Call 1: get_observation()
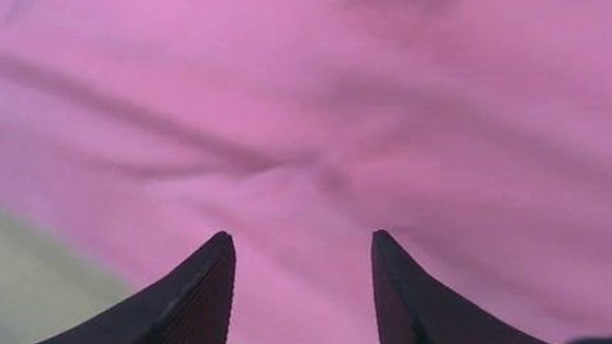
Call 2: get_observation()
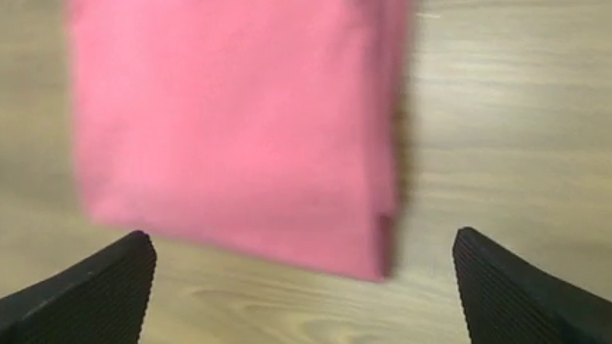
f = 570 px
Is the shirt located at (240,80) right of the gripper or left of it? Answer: Left.
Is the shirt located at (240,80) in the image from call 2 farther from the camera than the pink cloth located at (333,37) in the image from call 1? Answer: Yes.
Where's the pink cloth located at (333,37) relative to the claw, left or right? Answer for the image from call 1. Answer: Right.
